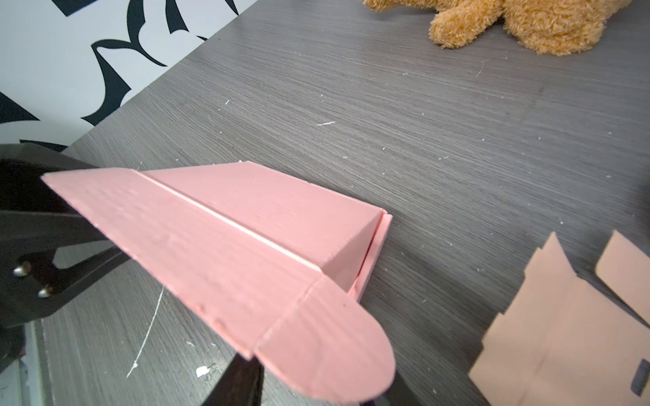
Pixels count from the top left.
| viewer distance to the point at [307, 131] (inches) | 12 |
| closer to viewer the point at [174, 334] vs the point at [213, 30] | point at [174, 334] |
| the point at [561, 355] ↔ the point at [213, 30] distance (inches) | 31 |
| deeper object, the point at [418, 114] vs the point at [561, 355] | point at [418, 114] |
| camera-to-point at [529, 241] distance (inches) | 7 |
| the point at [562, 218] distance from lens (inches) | 7 |
